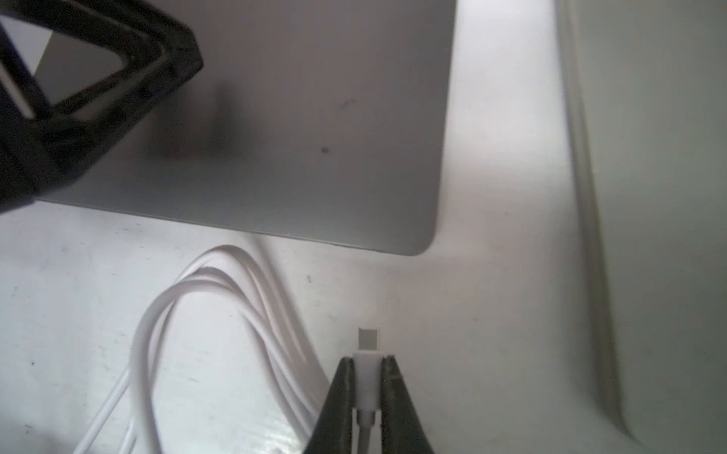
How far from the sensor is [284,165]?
11.2cm

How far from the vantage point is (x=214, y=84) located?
0.121 m

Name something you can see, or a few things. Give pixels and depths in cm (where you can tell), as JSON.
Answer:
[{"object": "white plug", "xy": [368, 377], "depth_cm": 8.9}, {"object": "white cable", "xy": [156, 314]}]

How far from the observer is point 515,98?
122 millimetres

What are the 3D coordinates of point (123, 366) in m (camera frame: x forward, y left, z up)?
(0.112, 0.105, -0.058)

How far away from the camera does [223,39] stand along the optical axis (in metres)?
0.125

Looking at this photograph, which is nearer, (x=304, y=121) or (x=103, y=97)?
(x=103, y=97)

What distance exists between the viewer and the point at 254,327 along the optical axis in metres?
0.111

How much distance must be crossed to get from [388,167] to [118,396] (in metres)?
0.148

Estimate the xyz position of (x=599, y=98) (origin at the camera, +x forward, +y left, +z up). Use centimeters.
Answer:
(11.0, -10.2, 5.1)

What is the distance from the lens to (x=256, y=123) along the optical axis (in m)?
0.116

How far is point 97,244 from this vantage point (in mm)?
122

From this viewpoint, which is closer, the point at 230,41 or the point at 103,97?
the point at 103,97

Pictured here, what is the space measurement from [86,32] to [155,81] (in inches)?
0.72

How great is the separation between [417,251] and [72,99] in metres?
0.122

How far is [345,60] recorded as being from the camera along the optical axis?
0.389 ft

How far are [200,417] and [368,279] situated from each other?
88 mm

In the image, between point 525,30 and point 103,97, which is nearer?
point 103,97
